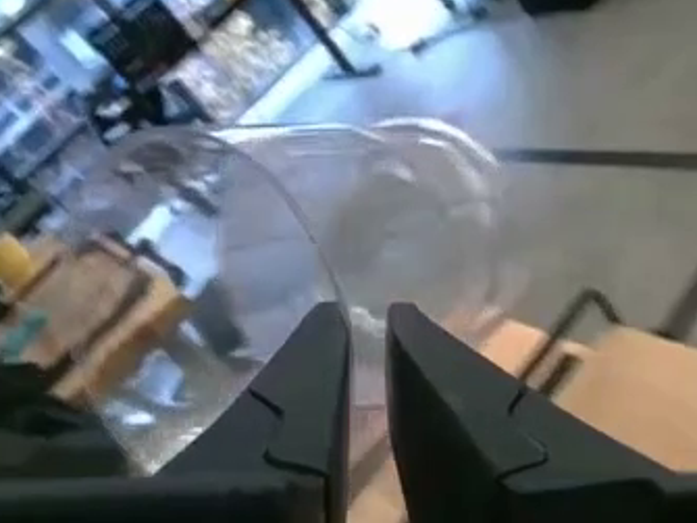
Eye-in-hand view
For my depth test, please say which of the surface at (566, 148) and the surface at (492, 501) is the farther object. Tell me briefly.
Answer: The surface at (566, 148), I'd say.
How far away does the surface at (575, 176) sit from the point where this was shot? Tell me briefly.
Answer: Around 2.34 m.
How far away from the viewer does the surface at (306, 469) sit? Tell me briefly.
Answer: Close to 0.06 m.
